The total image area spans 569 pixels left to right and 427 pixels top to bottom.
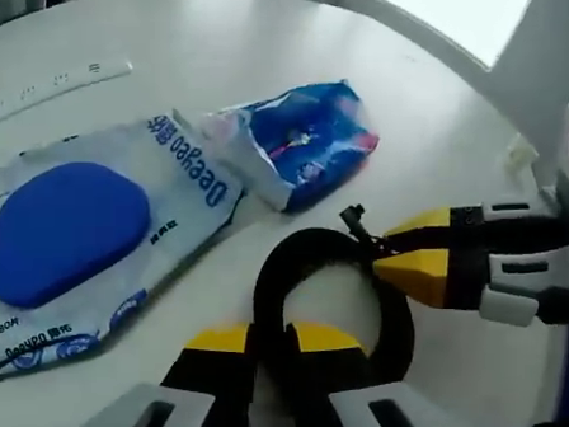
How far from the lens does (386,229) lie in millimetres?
185

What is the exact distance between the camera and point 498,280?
91 mm

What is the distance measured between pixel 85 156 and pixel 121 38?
0.236 meters

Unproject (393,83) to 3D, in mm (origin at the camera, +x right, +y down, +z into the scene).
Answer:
(165, -194, 349)

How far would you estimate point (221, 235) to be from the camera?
0.153 m

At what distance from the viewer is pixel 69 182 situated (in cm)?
13.2

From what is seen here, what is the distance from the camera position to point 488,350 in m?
0.150

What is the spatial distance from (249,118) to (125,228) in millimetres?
104

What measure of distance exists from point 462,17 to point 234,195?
6.662 feet

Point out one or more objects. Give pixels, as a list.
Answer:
- coiled black cable [398,314]

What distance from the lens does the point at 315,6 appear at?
54.8cm

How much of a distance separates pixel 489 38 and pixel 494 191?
171.2 cm

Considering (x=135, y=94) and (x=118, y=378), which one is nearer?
(x=118, y=378)

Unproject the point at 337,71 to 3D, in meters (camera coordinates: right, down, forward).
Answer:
(0.069, -0.184, 0.313)

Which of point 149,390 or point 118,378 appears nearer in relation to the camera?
point 149,390

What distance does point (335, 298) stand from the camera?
0.149 meters

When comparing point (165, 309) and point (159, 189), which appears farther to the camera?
point (159, 189)

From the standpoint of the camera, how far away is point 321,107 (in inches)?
8.05
